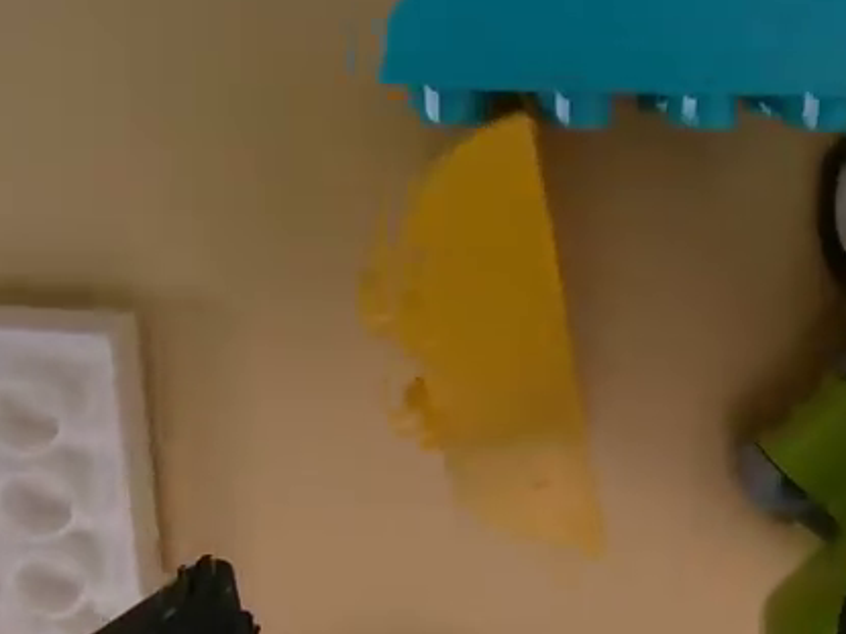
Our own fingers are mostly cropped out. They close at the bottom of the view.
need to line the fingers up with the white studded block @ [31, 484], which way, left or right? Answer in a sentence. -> Relative to the end effector, the white studded block @ [31, 484] falls on the left.
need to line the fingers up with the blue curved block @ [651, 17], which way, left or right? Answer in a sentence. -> Relative to the end effector, the blue curved block @ [651, 17] falls on the right.
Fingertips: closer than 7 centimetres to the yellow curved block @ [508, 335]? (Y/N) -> Y
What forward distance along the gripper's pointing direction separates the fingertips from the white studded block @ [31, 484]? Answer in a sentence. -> The fingertips would come level with the white studded block @ [31, 484] after a forward move of 1.6 inches.
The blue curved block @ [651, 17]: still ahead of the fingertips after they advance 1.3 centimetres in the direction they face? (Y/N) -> Y
